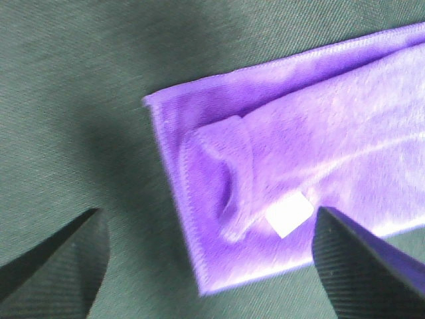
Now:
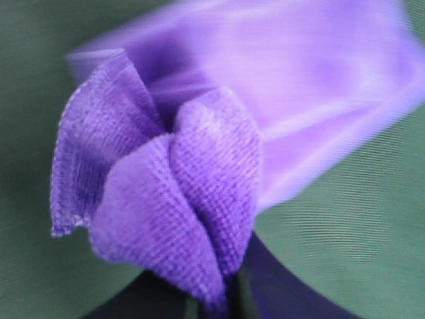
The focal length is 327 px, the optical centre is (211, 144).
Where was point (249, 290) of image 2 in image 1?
on the gripper
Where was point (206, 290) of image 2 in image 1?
moved
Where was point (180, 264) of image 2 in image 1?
moved
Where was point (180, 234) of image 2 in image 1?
moved
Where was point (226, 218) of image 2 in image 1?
moved
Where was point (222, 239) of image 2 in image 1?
moved
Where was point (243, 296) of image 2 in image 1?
on the gripper
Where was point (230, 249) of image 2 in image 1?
moved
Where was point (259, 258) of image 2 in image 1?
on the gripper
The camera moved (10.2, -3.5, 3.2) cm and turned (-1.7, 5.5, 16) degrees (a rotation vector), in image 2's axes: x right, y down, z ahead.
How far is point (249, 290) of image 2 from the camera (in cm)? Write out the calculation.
In image 1: it moves with the camera, so can't triangulate
Estimated depth ~ 6.9 cm
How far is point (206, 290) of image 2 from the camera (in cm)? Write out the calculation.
In image 1: it moved, so can't triangulate
Estimated depth ~ 7.3 cm
